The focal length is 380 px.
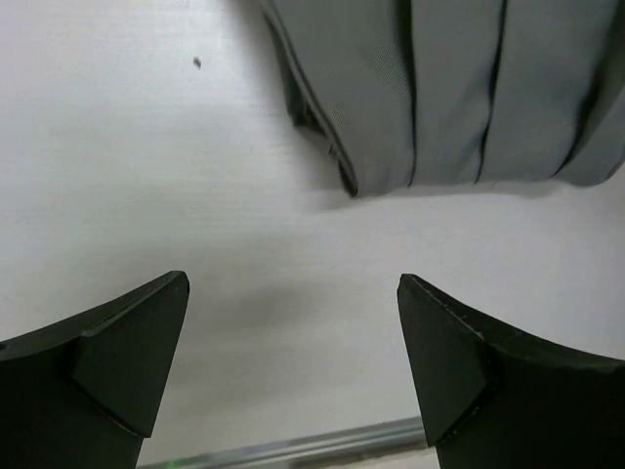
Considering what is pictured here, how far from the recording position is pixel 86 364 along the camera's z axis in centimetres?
8.3

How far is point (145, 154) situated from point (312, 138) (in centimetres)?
9.7

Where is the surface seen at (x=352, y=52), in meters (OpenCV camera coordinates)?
(0.024, -0.095, 0.194)

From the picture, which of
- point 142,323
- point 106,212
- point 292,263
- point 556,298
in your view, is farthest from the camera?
point 556,298

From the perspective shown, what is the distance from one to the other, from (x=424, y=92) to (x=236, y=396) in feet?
0.739

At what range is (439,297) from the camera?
0.113 meters

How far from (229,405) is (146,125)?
0.623 ft

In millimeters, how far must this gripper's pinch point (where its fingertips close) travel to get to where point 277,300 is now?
109

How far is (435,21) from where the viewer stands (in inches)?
7.40

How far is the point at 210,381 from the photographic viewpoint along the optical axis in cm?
25.8

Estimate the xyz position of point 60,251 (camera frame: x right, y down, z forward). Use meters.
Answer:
(-0.140, 0.008, 0.217)

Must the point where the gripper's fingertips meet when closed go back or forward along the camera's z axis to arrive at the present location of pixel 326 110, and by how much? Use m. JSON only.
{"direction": "forward", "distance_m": 0.046}

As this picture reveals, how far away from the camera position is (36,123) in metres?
0.199

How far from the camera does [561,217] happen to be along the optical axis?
0.291 metres

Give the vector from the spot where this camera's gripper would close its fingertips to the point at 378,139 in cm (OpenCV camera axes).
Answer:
(4.4, -6.8, 5.1)

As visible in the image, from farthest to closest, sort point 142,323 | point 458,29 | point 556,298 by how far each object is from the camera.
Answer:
point 556,298 > point 458,29 > point 142,323

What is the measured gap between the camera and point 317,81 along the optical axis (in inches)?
7.62

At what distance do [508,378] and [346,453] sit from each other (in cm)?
27.3

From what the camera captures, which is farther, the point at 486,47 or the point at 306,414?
the point at 306,414

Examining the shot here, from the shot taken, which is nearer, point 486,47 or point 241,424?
point 486,47

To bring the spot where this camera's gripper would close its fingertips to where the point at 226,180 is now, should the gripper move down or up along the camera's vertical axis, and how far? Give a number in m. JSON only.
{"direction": "up", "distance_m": 0.051}

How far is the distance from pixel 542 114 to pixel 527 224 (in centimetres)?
10.0

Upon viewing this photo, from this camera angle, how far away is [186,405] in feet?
0.848

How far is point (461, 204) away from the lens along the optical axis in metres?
0.269

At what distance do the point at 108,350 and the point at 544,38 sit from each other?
23.7cm

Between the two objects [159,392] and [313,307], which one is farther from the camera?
[313,307]

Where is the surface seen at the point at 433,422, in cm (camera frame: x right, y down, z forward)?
(3.7, 5.3, 11.0)
